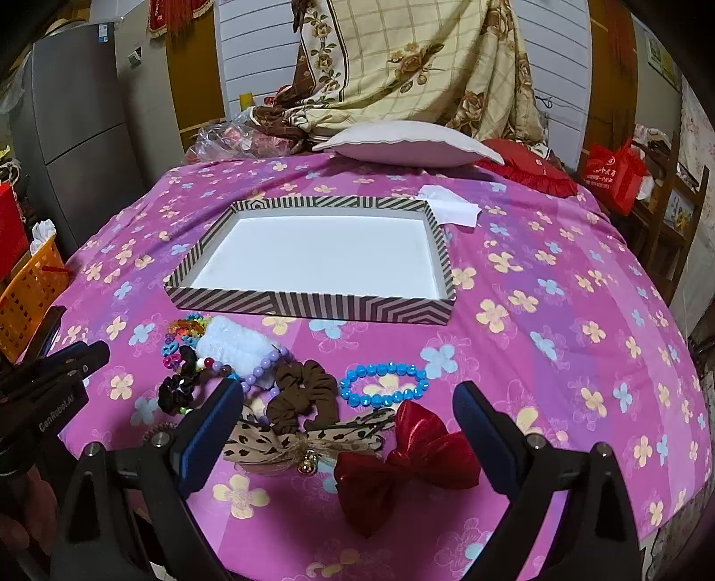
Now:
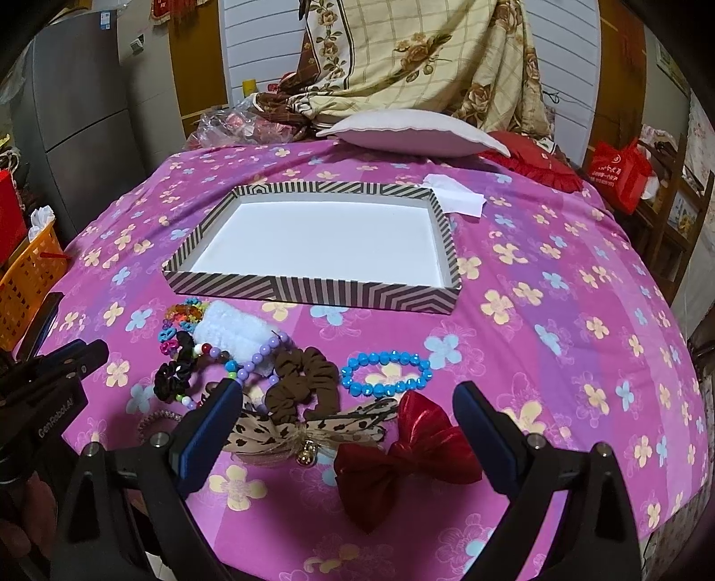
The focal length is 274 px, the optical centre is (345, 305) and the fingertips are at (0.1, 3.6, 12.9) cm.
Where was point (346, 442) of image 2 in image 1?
[346, 451]
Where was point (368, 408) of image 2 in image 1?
[366, 418]
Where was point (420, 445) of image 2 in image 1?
[418, 452]
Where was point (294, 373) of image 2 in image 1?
[294, 386]
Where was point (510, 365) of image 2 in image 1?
[505, 373]
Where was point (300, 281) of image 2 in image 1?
[299, 296]
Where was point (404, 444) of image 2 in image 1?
[402, 451]
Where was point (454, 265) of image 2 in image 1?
[449, 276]
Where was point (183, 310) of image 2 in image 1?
[185, 325]
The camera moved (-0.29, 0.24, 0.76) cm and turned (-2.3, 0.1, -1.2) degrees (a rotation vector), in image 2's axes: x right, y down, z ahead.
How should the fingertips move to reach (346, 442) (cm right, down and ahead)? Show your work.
Match in image 1: (346, 451)
Lens distortion: too large to triangulate
Estimated depth ~ 17.4 cm
Right of the camera ~ 0.1 cm
Down from the camera ~ 9.5 cm
Offset = (right, down, depth) - fingertips = (0.1, 9.5, 17.4) - (0.1, 3.6, 12.9) = (0.0, 5.9, 4.5) cm
If I closed now, would that point be between the fingertips? no
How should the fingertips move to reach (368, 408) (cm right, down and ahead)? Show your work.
Match in image 1: (366, 418)
Lens distortion: small
With the camera's turn undone = (366, 418) rotated by (2.3, -0.1, 1.2) degrees = (363, 406)
Parallax in x = 363 - 368 = -5 px, too small to triangulate
Estimated depth ~ 18.7 cm
Right of the camera ~ 1.7 cm
Down from the camera ~ 7.4 cm
Offset = (right, down, depth) - fingertips = (1.7, 7.4, 18.7) - (0.1, 3.6, 12.9) = (1.6, 3.8, 5.8) cm
If I closed now, would that point be between the fingertips? no
